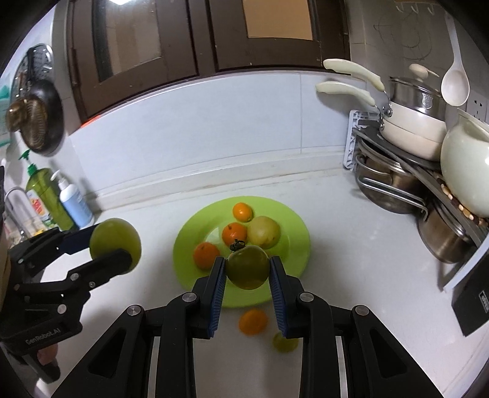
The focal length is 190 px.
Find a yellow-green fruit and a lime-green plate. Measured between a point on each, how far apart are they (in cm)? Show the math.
Yellow-green fruit: pixel (264, 231), depth ≈ 27.1 cm
Lime-green plate: pixel (287, 220), depth ≈ 32.0 cm
Gap in the image plane ≈ 4.6 cm
Depth gap = 32.0 - 27.1 = 4.9 cm
Total distance = √(gap in the image plane² + depth gap²) = √(4.6² + 4.9²) = 6.7 cm
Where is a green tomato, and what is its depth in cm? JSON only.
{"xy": [248, 271], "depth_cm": 10.7}
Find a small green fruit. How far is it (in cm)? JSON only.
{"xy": [284, 342], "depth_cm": 17.0}
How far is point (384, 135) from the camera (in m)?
0.291
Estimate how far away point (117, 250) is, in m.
0.111
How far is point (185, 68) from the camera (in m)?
0.327
